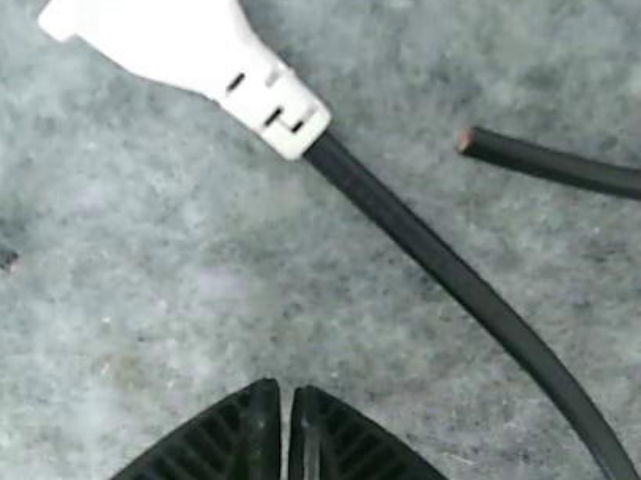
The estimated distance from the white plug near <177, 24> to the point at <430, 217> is 4.7 centimeters.
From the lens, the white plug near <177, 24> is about 9.7 centimeters away.
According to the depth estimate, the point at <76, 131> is 11.2 centimeters from the camera.
